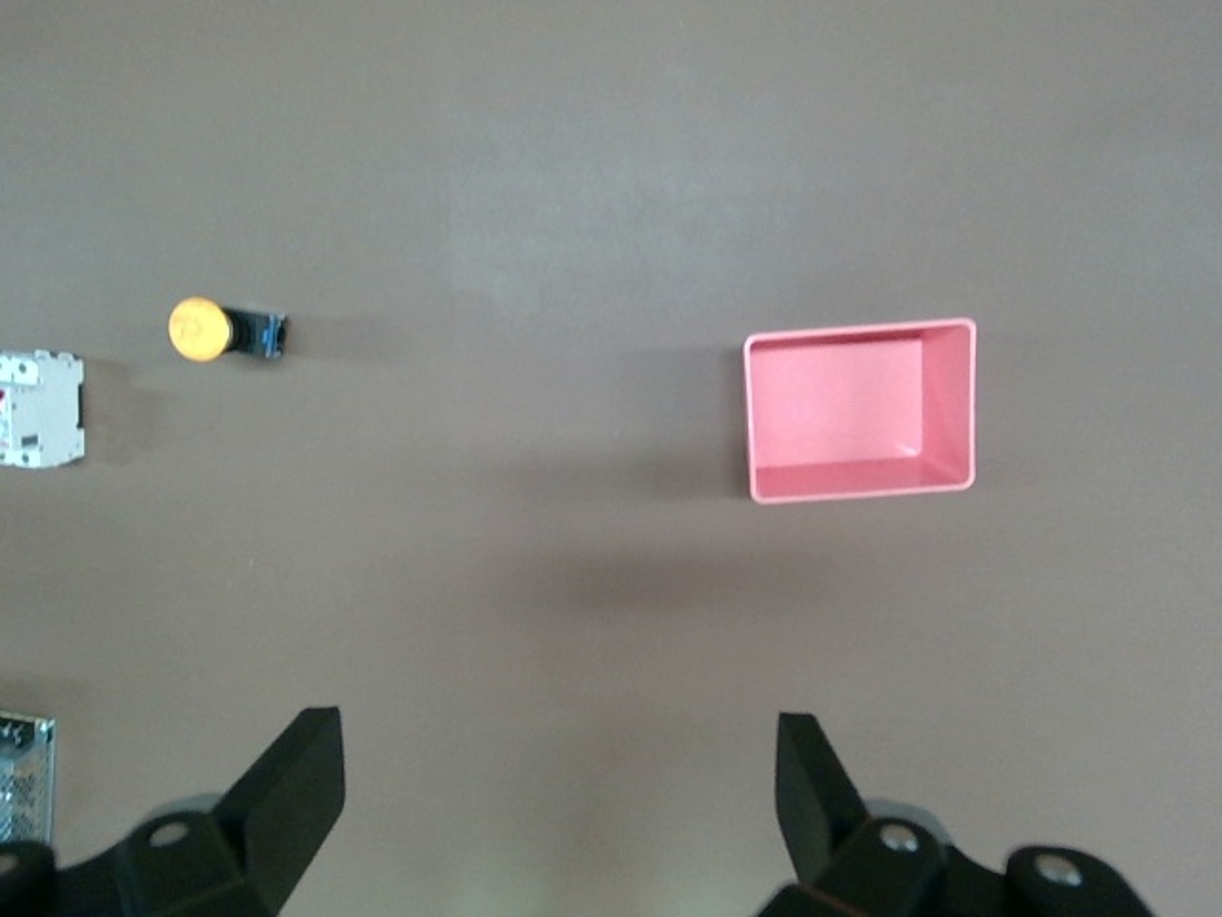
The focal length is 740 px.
A snug case is made for the pink bin located at (860,411) and another for the yellow button located at (201,329). Which case should the gripper reach for to store the yellow button located at (201,329), the smaller box or the bigger box? the smaller box
Would the pink bin located at (860,411) take up more room on the table than the yellow button located at (201,329)? yes
